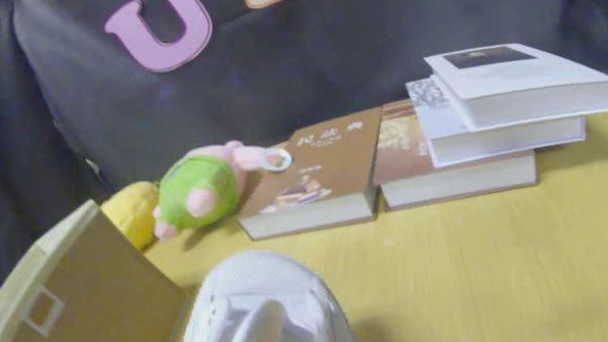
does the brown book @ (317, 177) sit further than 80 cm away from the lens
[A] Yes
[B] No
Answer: [B] No
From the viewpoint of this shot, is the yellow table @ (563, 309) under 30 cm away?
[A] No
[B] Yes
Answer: [B] Yes
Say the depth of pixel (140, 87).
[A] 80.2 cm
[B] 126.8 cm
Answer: [A] 80.2 cm
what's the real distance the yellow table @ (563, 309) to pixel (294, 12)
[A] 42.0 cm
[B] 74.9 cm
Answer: [B] 74.9 cm
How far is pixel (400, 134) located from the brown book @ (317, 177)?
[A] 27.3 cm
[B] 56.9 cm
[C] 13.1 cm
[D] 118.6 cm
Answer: [C] 13.1 cm
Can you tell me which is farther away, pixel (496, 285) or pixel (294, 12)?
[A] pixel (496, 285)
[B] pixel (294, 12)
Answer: [B] pixel (294, 12)
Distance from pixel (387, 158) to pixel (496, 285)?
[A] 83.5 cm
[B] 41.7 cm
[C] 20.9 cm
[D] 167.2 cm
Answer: [C] 20.9 cm
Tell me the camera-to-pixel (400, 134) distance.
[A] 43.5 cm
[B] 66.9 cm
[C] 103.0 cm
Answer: [A] 43.5 cm
